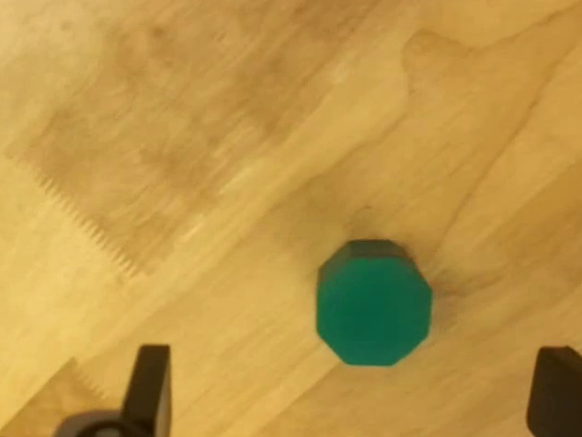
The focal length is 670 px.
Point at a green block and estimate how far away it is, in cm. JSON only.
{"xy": [374, 294], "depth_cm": 21.7}
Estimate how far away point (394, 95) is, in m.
0.241
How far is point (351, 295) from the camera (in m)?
0.218
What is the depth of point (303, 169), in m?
0.252
